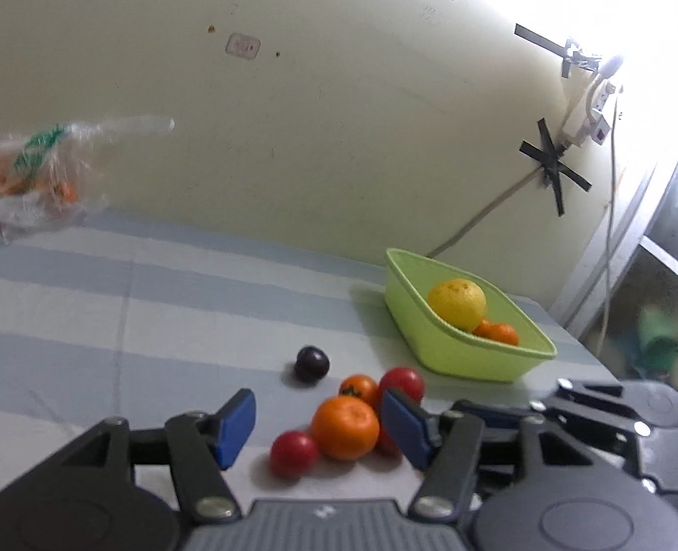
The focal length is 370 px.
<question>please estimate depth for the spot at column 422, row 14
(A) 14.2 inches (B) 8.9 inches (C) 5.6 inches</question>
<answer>A</answer>
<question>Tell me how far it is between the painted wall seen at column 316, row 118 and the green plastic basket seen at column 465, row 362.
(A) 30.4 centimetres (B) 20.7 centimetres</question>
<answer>A</answer>
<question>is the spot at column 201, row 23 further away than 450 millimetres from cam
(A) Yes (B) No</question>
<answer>B</answer>
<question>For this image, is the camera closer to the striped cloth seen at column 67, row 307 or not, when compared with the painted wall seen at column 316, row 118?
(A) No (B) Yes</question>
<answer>B</answer>
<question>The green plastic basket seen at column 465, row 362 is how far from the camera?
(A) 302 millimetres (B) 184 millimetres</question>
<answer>A</answer>
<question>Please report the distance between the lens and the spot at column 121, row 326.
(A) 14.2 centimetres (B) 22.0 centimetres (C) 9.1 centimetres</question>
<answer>B</answer>
